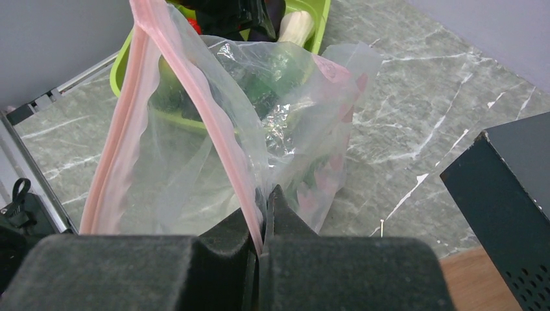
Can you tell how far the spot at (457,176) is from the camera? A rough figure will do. 6 inches
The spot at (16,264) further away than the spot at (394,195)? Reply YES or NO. NO
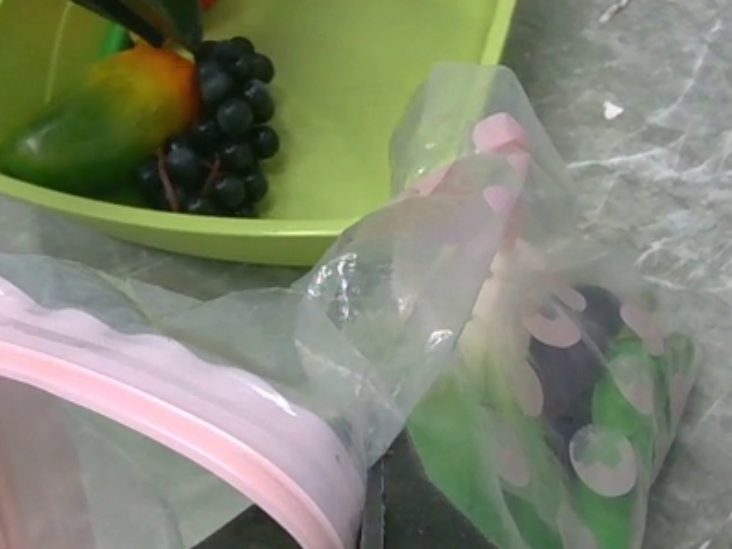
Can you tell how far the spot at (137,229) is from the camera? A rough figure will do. 15 inches
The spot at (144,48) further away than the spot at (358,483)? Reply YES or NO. YES
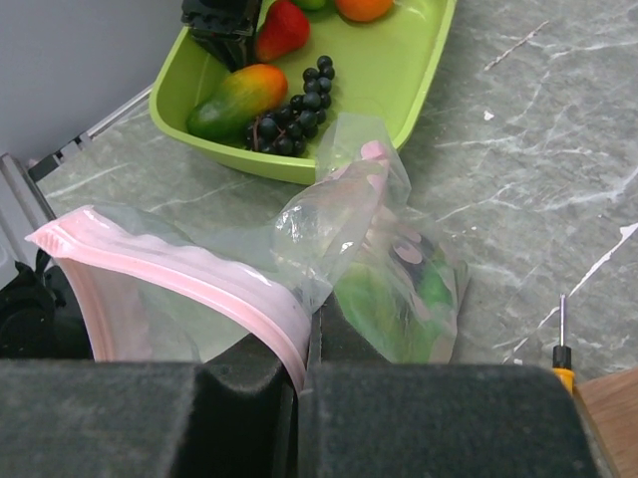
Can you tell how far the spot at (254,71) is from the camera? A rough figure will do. 19 inches
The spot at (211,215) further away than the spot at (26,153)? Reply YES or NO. NO
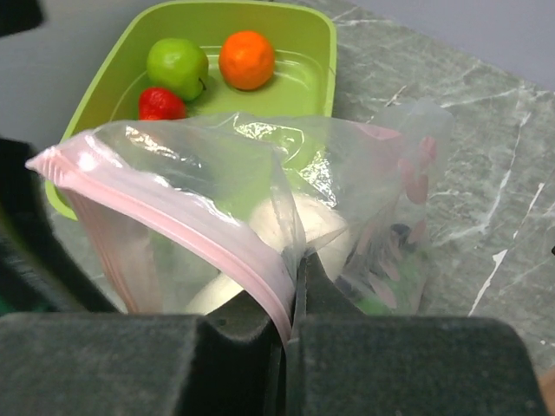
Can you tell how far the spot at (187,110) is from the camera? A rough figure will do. 21 inches
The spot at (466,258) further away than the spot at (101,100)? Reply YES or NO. NO
